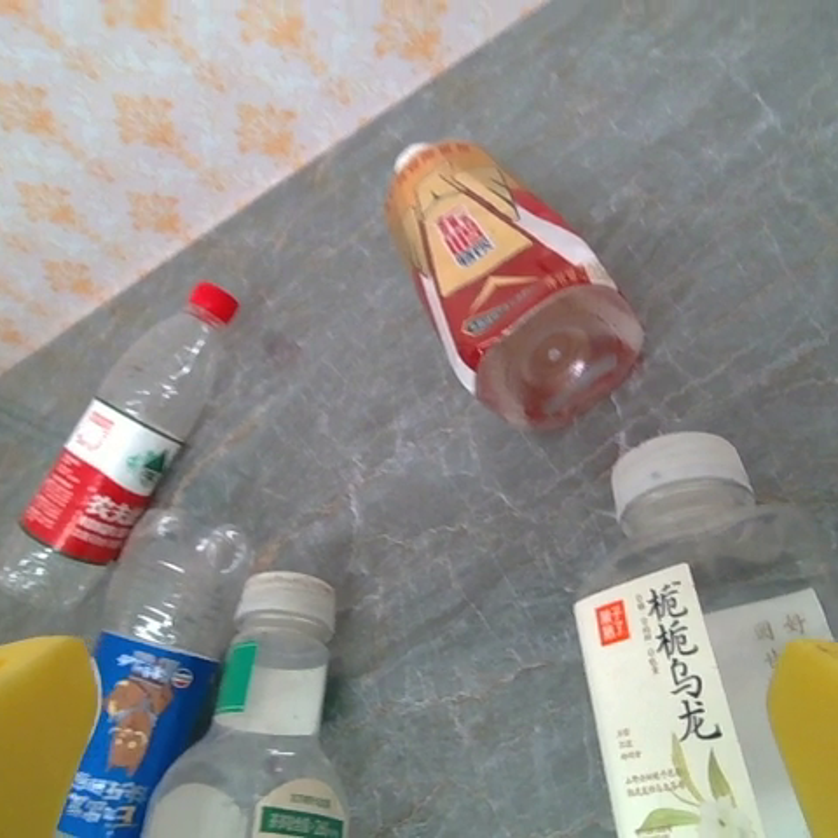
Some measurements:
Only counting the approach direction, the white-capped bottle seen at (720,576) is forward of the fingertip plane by 4.0 inches.
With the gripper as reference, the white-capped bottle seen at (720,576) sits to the right.
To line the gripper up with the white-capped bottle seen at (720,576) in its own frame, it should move 3.6 inches to the right and 2.7 inches down.
